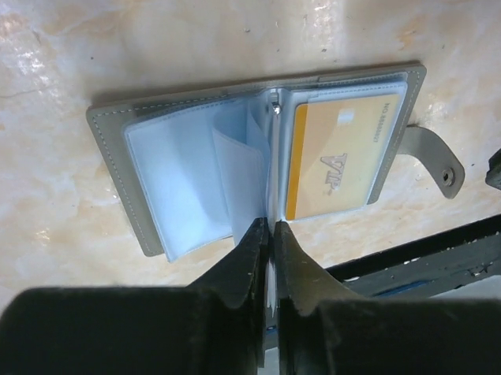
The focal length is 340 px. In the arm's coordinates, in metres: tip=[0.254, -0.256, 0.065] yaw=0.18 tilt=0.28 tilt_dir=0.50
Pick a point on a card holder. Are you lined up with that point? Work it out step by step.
Card holder: at (230, 154)
Spot straight below the gripper: (244, 155)
Gap right in the picture ≈ -0.010 m
Gap up in the picture ≈ 0.019 m
Picture right, in the arm's axes = (cos(yaw), sin(yaw)) = (cos(0.18), sin(0.18)) = (0.984, 0.179)
Picture up, in the arm's axes = (-sin(yaw), cos(yaw)) = (-0.179, 0.984)
Move = gap right × picture right + gap up × picture up = -0.010 × (0.984, 0.179) + 0.019 × (-0.179, 0.984) = (-0.013, 0.017) m
Target = tip + move = (0.254, -0.256) + (-0.013, 0.017) = (0.241, -0.239) m
Distance to move = √((-0.013)² + 0.017²) = 0.021 m
Lined up (within 0.02 m)? 0.021 ≥ 0.02, so no
